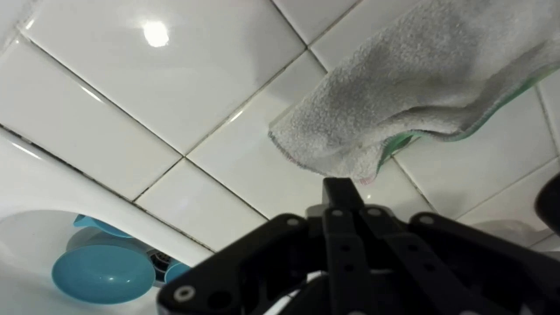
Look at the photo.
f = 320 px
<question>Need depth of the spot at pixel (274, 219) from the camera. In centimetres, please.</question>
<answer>12.3cm</answer>
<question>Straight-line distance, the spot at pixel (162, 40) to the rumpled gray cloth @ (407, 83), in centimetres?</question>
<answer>15.1cm</answer>
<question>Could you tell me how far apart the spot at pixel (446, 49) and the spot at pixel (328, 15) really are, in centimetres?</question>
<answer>8.0cm</answer>
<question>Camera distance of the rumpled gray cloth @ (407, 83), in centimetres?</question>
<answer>20.6cm</answer>
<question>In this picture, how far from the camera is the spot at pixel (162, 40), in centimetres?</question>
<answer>18.2cm</answer>
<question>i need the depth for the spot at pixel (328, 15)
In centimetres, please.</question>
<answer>18.7cm</answer>
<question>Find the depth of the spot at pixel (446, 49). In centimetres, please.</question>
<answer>20.4cm</answer>
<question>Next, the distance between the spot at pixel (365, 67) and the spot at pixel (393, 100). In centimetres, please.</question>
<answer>2.7cm</answer>
